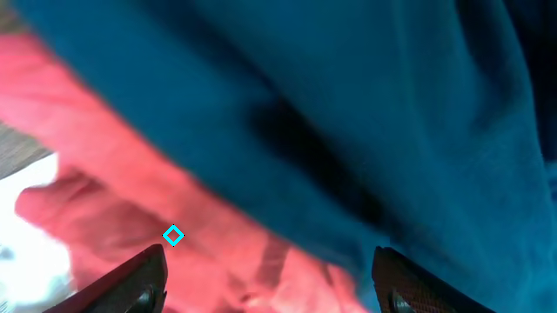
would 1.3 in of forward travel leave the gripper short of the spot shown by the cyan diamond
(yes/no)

No

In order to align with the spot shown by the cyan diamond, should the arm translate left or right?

Left

